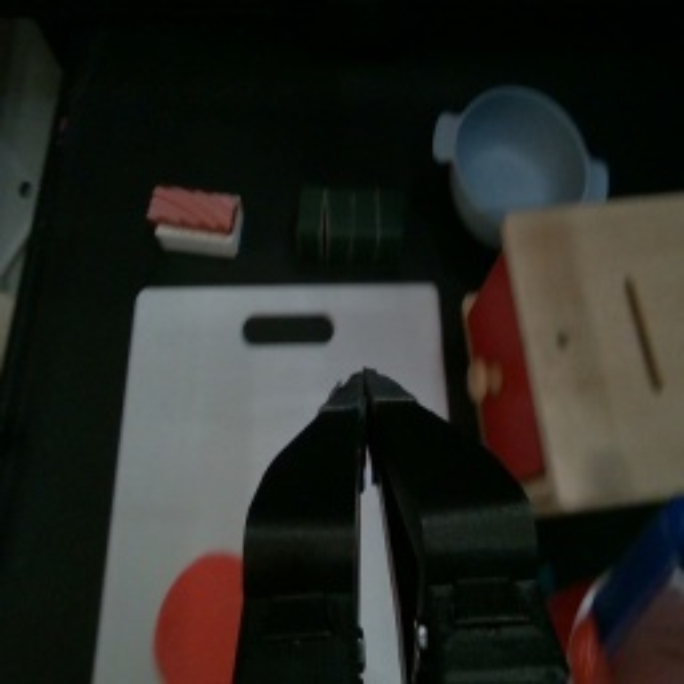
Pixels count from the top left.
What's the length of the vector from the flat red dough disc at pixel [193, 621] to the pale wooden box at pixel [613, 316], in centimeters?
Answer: ~32.4 cm
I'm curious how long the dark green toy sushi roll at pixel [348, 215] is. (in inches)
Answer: ~3.6 in
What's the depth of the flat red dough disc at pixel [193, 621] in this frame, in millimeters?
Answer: ~298 mm
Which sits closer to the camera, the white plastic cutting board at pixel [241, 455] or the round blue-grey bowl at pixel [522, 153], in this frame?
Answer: The white plastic cutting board
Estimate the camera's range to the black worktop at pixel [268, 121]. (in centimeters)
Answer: ~42.8 cm
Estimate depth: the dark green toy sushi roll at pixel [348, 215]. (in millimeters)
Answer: ~365 mm
